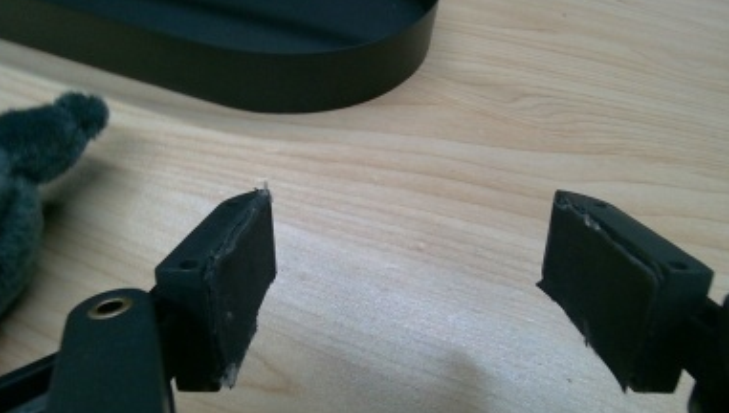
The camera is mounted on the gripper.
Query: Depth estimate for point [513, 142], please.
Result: Approx. 18.0cm.
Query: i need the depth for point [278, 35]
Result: Approx. 21.2cm.
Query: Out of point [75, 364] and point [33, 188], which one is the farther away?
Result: Point [33, 188].
